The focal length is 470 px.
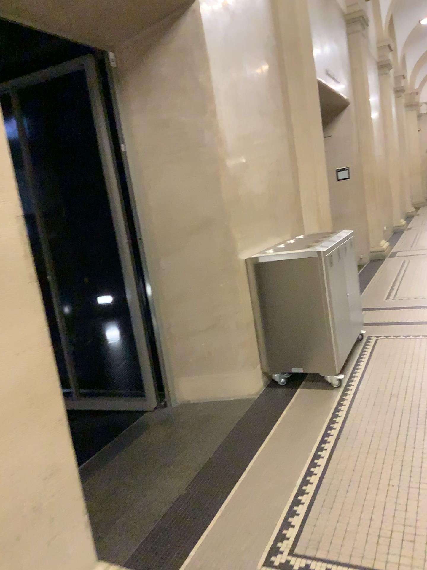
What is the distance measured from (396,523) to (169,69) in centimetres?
287

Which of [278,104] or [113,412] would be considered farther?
[278,104]

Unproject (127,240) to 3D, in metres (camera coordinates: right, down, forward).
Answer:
(-0.60, -0.27, 3.33)

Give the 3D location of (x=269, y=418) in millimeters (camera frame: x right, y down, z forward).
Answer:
(368, 908, 3080)

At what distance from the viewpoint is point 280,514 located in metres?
2.14

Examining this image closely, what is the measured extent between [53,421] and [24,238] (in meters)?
0.59

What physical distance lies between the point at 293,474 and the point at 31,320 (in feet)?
5.31

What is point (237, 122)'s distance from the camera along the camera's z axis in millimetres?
3609

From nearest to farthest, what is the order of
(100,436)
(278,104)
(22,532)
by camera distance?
(22,532) → (100,436) → (278,104)

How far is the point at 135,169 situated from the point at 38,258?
1.04 metres

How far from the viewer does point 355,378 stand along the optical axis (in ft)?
11.5

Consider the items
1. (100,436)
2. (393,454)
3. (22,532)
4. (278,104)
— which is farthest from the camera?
(278,104)

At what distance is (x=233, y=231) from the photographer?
11.2 feet

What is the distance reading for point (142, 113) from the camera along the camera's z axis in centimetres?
322

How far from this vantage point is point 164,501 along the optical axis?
7.81 feet

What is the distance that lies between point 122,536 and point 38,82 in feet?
9.53

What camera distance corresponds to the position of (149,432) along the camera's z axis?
3160 millimetres

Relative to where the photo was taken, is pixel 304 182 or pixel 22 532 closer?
pixel 22 532

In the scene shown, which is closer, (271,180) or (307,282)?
(307,282)

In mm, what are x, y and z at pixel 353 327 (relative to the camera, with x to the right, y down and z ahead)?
(1278, 439, 4289)

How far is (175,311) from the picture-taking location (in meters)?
3.43

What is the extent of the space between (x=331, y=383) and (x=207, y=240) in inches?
54.3

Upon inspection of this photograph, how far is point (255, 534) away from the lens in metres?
2.03
